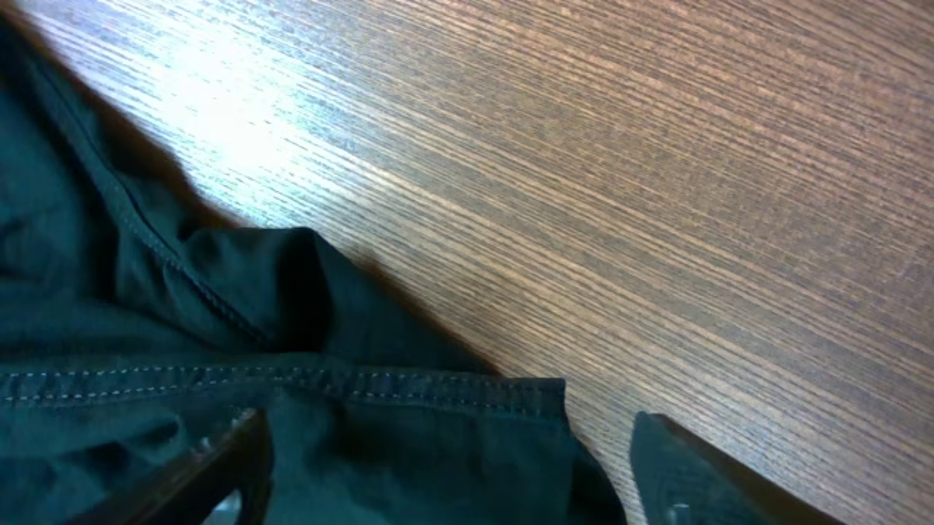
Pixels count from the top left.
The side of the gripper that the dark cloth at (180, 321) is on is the left.
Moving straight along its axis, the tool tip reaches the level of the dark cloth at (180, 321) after 49 mm.
